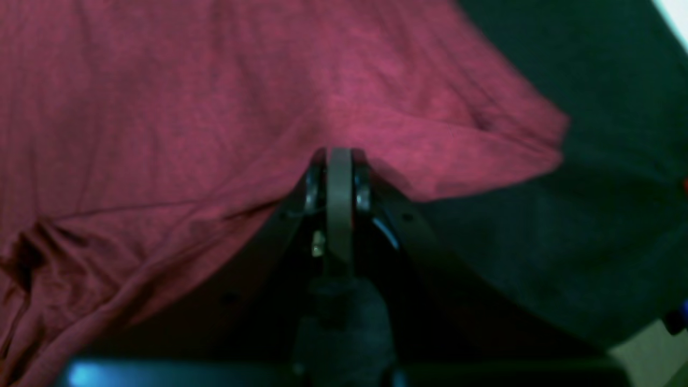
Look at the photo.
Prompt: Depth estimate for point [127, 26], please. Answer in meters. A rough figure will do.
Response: Around 0.17 meters.

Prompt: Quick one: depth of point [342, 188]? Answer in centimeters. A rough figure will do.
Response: Around 9 centimeters.

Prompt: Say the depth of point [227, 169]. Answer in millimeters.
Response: Around 170 millimeters.

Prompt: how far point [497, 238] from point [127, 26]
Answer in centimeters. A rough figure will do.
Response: Around 24 centimeters.

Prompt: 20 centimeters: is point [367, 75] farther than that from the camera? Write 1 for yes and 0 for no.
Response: 0

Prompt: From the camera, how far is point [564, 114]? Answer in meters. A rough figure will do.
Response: Around 0.14 meters.

